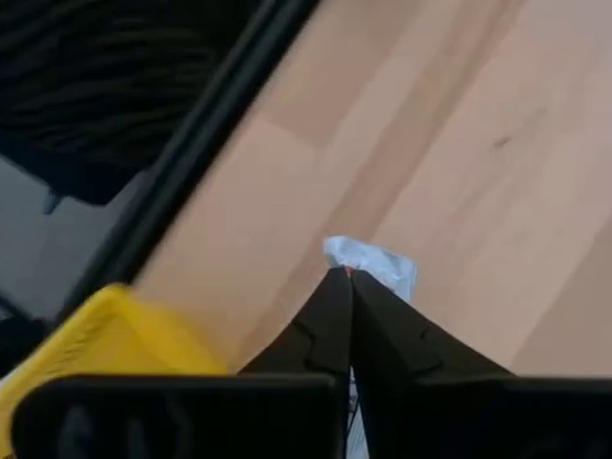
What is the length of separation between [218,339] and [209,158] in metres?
0.101

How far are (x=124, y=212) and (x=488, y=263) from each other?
0.660 ft

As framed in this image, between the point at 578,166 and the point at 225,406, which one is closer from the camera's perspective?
the point at 225,406

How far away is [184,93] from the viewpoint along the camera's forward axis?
1.518ft

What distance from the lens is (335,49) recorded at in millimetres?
230

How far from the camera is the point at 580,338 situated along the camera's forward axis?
0.664 feet

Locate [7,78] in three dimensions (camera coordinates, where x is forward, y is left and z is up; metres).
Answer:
(0.447, 0.325, 0.164)

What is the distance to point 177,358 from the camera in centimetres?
16.9

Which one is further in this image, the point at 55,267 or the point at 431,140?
the point at 55,267

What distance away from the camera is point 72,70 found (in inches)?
17.45

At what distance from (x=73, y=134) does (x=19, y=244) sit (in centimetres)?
68.7

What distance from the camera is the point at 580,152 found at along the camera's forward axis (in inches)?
8.19

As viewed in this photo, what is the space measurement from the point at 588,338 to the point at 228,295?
0.184 meters

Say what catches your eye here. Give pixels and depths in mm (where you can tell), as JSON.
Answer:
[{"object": "white packet", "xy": [375, 265]}, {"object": "yellow bin", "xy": [92, 344], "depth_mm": 198}]

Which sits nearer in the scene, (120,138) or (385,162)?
(385,162)

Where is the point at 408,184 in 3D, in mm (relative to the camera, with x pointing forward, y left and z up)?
(219, -54, 24)

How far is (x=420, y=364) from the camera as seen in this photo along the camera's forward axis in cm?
6.3

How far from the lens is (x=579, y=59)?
0.693ft
